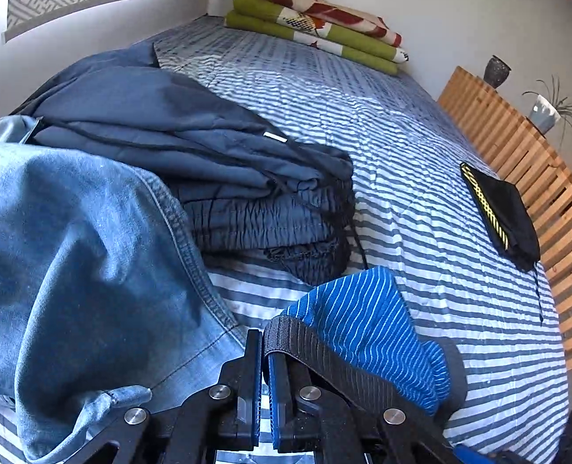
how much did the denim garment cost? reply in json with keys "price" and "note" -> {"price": null, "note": "can't tell the price from the photo"}
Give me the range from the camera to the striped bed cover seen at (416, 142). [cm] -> 53.5
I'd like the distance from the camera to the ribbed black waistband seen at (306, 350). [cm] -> 9.7
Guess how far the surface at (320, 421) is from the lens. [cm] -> 5.9
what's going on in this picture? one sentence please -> a robot gripper is holding the dark ribbed edge of a blue striped piece of fabric over a striped bed, with denim and dark navy clothing lying nearby and folded textiles at the far end.
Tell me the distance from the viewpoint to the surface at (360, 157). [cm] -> 39.4
